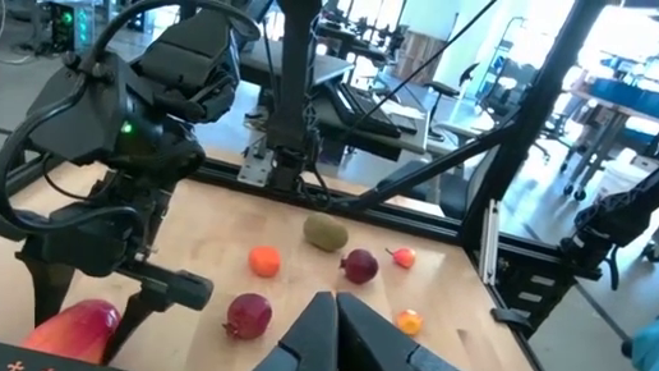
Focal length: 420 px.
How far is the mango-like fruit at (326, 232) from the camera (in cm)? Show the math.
Real span ≈ 7.1 cm
Edges: (305, 221), (345, 243)
Span in the image = √((345 - 305)² + (243 - 221)²) = 46 px
Distance = focal length × real span / span in the image = 420 × 7.1 / 46 = 64.8 cm
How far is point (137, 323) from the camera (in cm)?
34.2
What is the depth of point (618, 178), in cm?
343.3
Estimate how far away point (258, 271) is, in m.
0.547
